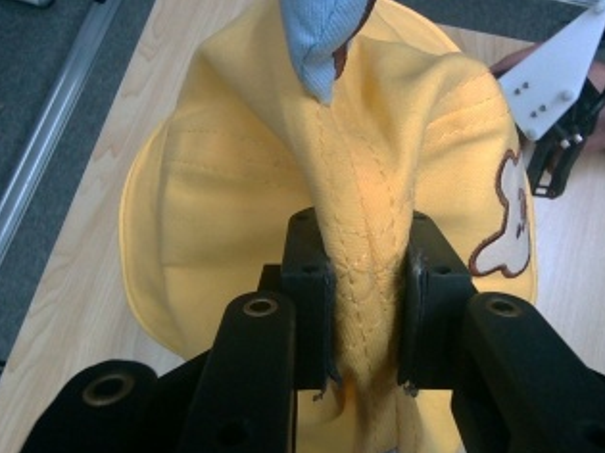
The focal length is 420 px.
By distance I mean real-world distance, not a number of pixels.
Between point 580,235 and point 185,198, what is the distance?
38.9cm

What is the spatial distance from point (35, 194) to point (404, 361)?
134.5 cm

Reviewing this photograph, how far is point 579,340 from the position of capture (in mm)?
368

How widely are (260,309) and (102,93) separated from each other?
1.346 m

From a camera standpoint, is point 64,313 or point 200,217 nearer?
point 200,217

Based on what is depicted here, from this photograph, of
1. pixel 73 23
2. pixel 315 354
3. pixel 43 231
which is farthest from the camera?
pixel 73 23

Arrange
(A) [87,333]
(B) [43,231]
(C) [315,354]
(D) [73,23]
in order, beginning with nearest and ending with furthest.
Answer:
1. (C) [315,354]
2. (A) [87,333]
3. (B) [43,231]
4. (D) [73,23]

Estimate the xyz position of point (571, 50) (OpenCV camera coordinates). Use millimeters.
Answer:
(179, -117, 269)

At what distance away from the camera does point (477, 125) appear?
122 millimetres

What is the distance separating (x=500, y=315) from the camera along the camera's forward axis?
69mm

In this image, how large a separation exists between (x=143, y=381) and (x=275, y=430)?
0.022 metres

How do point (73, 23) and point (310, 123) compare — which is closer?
point (310, 123)

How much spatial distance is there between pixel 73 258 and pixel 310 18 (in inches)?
17.80

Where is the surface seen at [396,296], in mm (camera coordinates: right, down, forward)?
(20, 15, 87)

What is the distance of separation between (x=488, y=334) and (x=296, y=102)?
0.057m

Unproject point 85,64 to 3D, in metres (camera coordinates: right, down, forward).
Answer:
(-0.641, -0.481, 1.255)

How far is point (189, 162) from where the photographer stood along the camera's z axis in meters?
0.148

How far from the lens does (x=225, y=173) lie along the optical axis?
0.145 m

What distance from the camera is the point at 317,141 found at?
0.085 metres

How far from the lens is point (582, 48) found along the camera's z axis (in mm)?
265

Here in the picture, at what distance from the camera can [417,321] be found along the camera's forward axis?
80 mm

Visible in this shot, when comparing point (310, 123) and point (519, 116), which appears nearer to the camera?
point (310, 123)

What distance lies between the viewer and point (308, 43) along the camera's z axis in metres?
0.077
